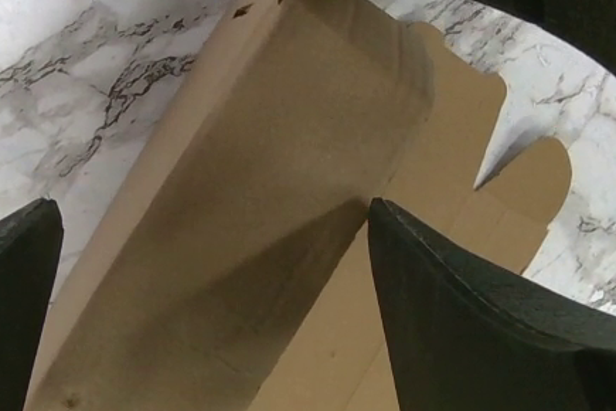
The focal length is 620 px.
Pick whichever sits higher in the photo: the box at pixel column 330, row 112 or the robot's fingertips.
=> The box at pixel column 330, row 112
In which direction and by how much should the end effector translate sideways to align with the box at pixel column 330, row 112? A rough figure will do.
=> Right: 3 centimeters
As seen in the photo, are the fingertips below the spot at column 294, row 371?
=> No
